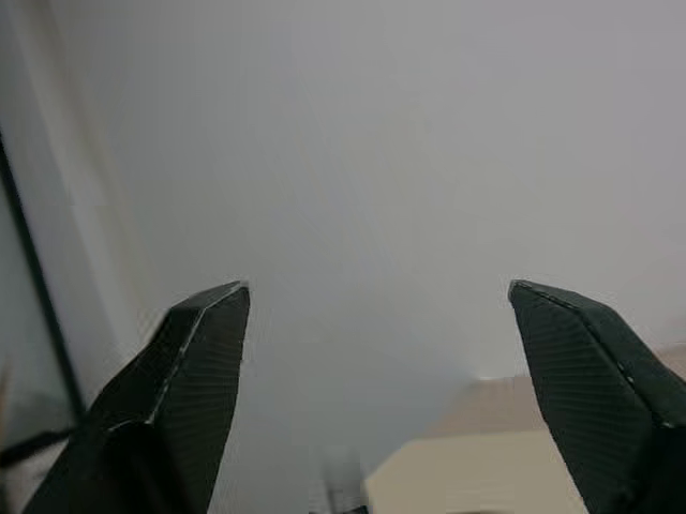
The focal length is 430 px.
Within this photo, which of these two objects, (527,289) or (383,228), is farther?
(383,228)

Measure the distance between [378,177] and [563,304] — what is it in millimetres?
693

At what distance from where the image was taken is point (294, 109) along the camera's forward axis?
2.557 ft

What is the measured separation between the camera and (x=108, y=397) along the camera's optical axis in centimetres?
6.1

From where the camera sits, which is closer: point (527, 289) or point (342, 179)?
point (527, 289)

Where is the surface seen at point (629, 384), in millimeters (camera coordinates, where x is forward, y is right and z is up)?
(62, 43, -19)

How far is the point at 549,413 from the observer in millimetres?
89

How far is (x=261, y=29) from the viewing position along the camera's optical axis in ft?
2.547

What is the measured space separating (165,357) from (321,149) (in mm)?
741

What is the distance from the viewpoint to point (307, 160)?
0.788m

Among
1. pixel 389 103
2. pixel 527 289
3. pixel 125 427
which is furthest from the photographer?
pixel 389 103

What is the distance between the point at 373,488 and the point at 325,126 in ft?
1.912

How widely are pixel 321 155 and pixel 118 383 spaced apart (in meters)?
0.743

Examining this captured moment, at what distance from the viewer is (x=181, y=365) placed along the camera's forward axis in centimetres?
6.4

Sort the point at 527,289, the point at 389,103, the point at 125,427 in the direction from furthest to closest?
the point at 389,103 > the point at 527,289 > the point at 125,427

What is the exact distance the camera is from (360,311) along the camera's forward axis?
809 millimetres

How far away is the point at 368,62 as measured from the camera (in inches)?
28.89

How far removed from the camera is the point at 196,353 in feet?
0.229

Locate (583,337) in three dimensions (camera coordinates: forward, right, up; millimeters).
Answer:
(72, 41, -14)

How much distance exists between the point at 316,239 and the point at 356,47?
0.350 metres

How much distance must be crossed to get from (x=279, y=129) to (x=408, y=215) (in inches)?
11.68

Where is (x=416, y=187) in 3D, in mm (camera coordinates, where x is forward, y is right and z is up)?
(738, 129, 123)
